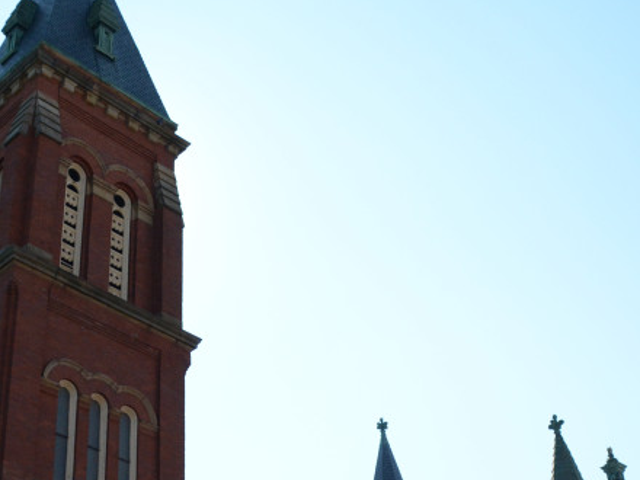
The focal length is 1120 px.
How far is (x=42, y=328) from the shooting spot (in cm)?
2371

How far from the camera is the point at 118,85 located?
1196 inches

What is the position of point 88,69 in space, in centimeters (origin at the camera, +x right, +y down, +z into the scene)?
(-594, -436, 2890)

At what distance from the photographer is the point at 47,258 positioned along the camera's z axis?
24.4 m

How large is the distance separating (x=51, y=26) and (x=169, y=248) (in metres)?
7.26

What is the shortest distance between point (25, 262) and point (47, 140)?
4.05 metres

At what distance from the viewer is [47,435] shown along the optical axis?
2242 cm

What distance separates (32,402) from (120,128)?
9.24 metres

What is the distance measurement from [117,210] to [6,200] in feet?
10.5

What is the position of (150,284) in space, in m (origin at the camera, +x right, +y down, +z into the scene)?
(-4.20, 1.10, 27.68)

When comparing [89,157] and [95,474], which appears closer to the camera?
[95,474]

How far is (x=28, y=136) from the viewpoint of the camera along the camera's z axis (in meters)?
26.8

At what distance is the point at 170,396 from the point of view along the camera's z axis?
84.7ft

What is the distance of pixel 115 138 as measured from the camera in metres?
29.1

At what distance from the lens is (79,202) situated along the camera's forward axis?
1071 inches

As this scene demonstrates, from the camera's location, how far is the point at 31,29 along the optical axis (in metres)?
31.2

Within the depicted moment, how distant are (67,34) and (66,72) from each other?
2954 mm

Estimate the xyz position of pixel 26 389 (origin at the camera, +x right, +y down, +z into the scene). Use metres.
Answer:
(-5.94, 3.02, 22.44)

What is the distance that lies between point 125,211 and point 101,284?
2.73 metres
